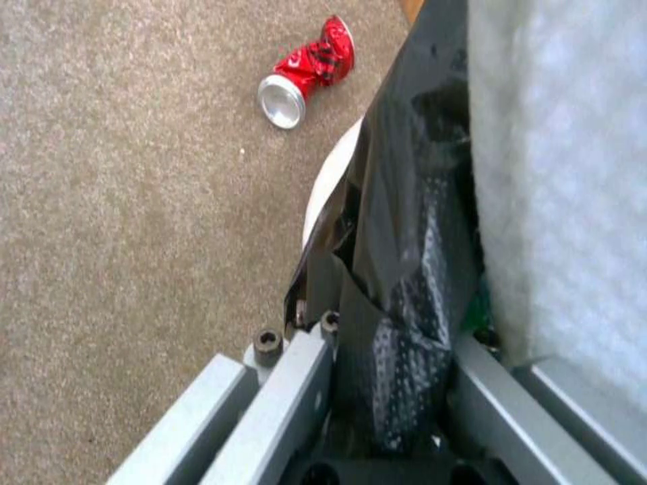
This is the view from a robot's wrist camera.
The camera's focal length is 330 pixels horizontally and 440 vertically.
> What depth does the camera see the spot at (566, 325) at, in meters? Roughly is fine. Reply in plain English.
Looking through the camera, the spot at (566, 325) is about 0.08 meters away.
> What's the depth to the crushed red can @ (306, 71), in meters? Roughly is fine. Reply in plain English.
The distance from the camera to the crushed red can @ (306, 71) is 0.37 meters.
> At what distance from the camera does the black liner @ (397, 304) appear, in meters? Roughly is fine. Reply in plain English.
The black liner @ (397, 304) has a depth from the camera of 0.07 meters.
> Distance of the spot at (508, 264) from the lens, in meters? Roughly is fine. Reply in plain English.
As far as I can tell, the spot at (508, 264) is 0.08 meters from the camera.
